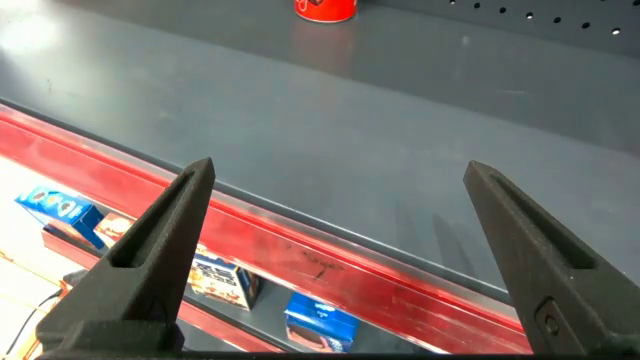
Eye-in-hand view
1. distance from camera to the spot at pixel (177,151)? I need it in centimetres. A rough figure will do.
Roughly 20 centimetres.
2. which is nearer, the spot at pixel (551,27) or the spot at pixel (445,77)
The spot at pixel (445,77).
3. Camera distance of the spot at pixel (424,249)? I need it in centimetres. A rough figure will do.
Roughly 16 centimetres.
